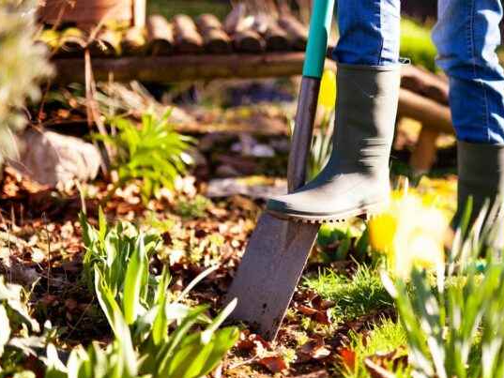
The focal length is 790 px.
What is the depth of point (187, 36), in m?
3.715
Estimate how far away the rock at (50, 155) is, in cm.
340.4
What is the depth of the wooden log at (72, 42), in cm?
339.3
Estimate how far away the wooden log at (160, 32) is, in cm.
363.9
